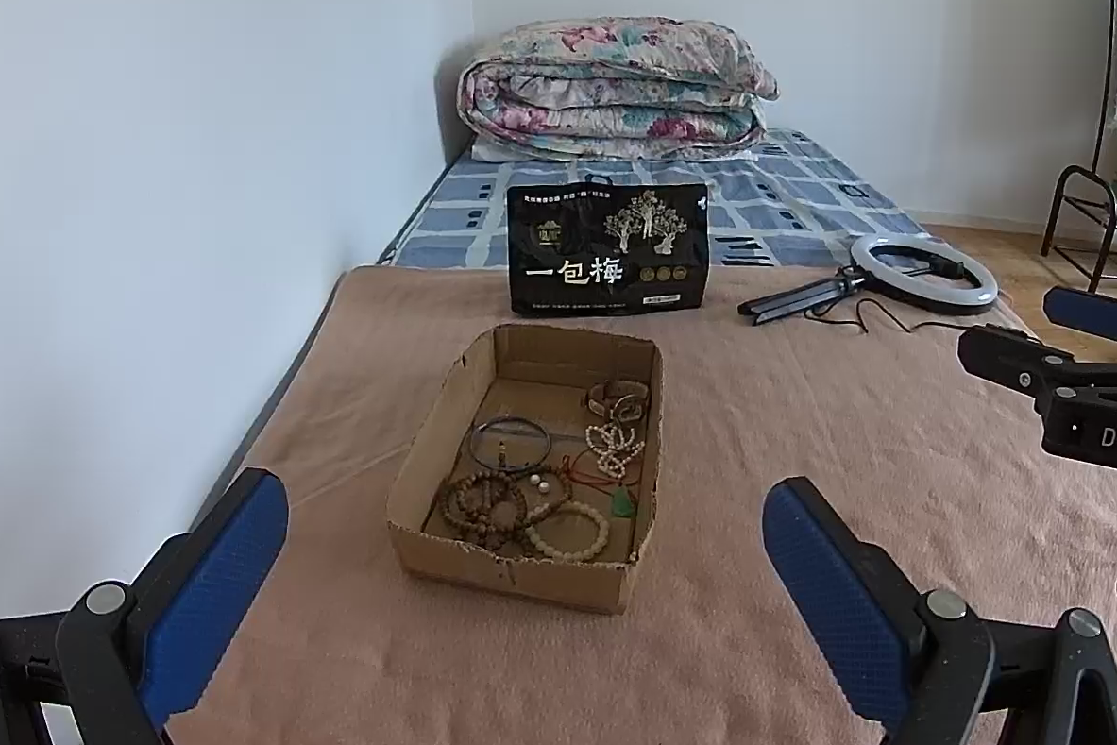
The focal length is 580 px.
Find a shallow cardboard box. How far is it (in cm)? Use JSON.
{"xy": [530, 370], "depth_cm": 56.4}
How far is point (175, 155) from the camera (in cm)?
40.4
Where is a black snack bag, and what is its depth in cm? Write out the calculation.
Location: (588, 246)
Opposite edges: (508, 251), (709, 245)
Span in pixels = √((709 − 508)² + (251 − 245)²) = 201 px
Real span ≈ 23.4 cm
Distance from the camera = focal length × real span / span in pixels = 580 × 23.4 / 201 = 67.5 cm
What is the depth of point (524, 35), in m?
1.20
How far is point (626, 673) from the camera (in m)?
0.31
